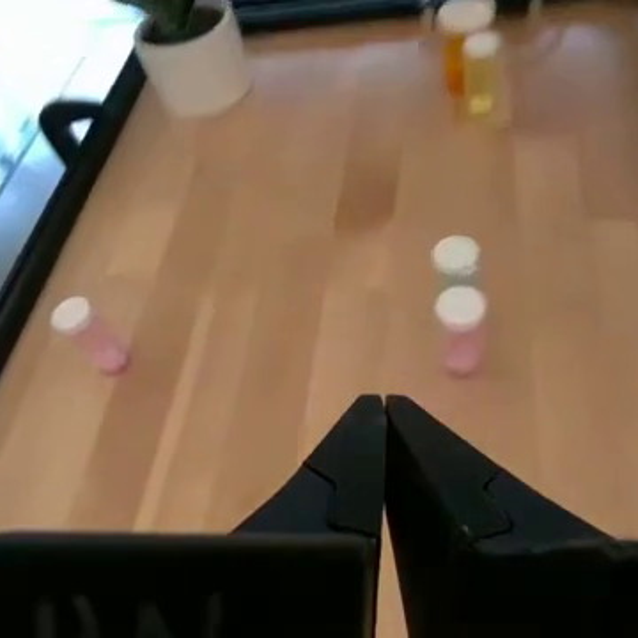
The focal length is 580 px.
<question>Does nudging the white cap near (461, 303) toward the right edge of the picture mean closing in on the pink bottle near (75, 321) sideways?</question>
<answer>no</answer>
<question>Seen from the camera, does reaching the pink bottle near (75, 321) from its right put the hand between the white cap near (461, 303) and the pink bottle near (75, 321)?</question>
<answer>yes</answer>
